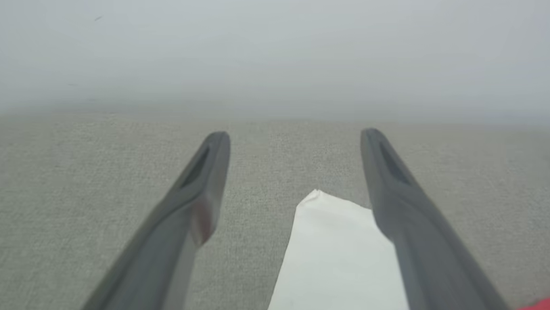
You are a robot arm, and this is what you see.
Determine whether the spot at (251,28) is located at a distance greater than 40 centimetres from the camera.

Yes.

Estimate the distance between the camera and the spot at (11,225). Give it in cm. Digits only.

28.0

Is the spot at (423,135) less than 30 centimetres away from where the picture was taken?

No.

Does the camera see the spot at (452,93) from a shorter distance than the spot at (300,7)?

No.

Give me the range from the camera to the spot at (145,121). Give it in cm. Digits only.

38.3

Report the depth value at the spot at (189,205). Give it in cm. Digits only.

7.8

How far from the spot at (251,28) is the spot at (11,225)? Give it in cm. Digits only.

34.8

